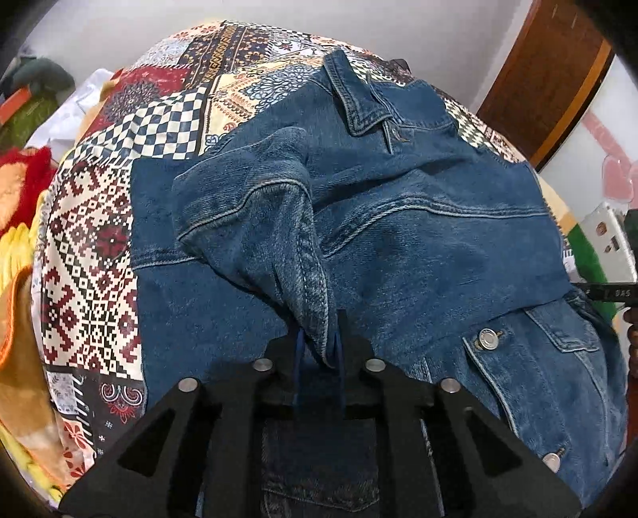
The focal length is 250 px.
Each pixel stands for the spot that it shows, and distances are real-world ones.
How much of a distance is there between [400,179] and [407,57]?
1738mm

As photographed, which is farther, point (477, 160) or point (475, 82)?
point (475, 82)

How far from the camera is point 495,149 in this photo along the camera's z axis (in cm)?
30.9

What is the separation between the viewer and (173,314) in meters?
0.129

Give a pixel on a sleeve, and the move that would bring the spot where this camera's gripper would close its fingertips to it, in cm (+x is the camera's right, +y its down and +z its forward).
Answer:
(271,239), offset (-2.3, -4.4, -1.2)

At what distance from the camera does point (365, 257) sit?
15.0 centimetres

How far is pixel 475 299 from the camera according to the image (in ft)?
0.467

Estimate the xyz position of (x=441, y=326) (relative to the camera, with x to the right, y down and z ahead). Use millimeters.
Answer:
(74, 42, 132)

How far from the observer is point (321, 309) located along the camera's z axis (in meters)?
0.105

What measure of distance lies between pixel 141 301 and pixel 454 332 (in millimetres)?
206

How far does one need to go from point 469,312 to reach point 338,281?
9.1 cm

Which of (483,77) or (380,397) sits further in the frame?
(483,77)

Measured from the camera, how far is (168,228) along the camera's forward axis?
15.0 cm

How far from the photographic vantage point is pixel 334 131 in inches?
8.11

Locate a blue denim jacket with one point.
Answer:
[419, 223]

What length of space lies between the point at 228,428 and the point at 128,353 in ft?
0.549

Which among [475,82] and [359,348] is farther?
[475,82]

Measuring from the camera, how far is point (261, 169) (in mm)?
123

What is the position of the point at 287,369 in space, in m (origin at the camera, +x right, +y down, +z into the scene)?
(-0.011, 0.038, 0.077)

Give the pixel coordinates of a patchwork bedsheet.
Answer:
(92, 247)
